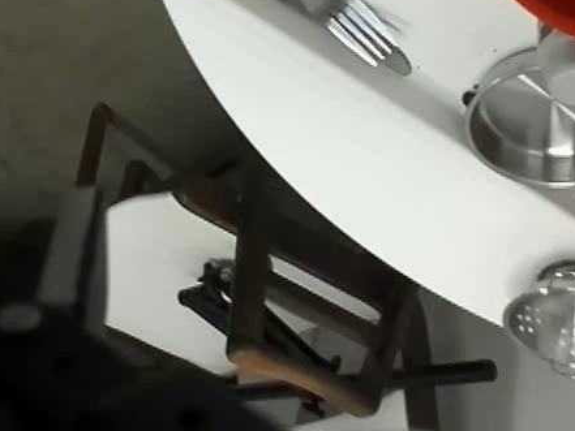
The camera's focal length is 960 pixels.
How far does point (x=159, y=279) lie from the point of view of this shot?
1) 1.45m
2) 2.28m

1

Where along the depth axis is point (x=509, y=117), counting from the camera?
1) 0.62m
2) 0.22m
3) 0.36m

1

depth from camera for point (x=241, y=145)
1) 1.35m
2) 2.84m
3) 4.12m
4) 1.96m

4

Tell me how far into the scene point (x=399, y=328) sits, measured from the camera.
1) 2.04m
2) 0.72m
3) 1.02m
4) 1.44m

4

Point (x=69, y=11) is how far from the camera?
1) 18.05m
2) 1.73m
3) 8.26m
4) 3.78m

2

